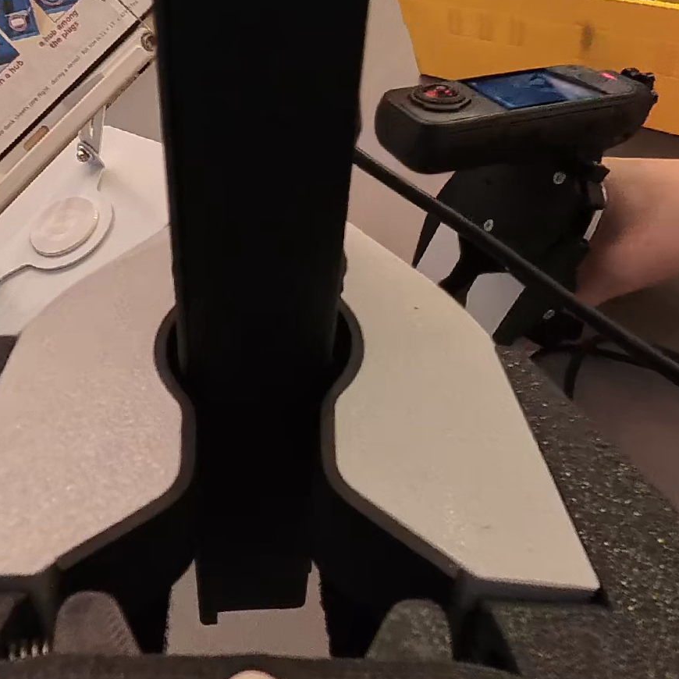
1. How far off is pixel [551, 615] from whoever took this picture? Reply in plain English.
In this image, the depth of pixel [551, 615] is roughly 67 mm.
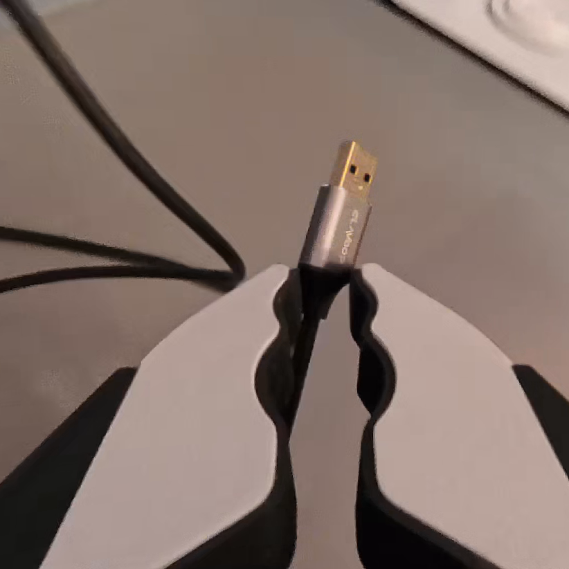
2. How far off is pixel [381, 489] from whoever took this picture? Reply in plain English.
In this image, the depth of pixel [381, 489] is roughly 72 mm.
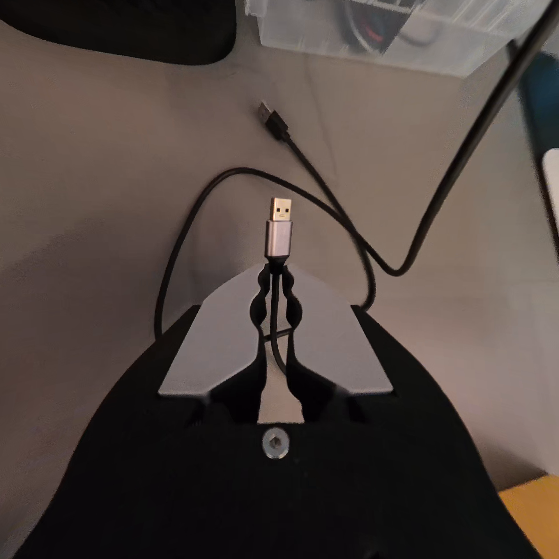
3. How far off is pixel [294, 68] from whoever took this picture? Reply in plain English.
In this image, the depth of pixel [294, 68] is roughly 233 mm.
